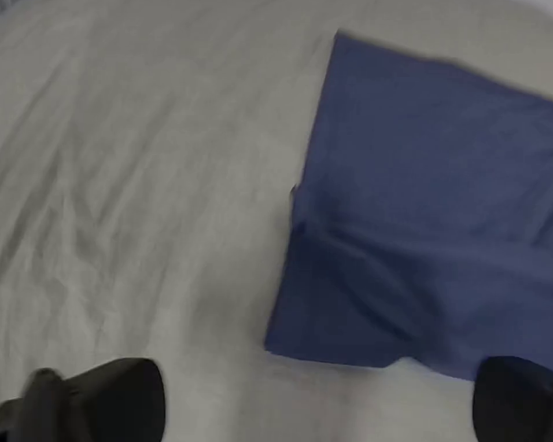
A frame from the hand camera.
From the viewpoint of this photo, the spot at pixel [250, 56] is 344 mm away.
The 3D distance between the spot at pixel [382, 412] and the spot at pixel [250, 56] comes to 363 mm.
The direct distance between the spot at pixel [333, 287] and the spot at pixel [211, 341] works out to 86 mm.
The z-distance from the camera to the spot at pixel [382, 412] is 170 mm.
From the camera's viewpoint, the farther of the spot at pixel [249, 140] and the spot at pixel [333, 287] is the spot at pixel [249, 140].
From the spot at pixel [535, 162] to the spot at pixel [309, 420] it is 333 mm.
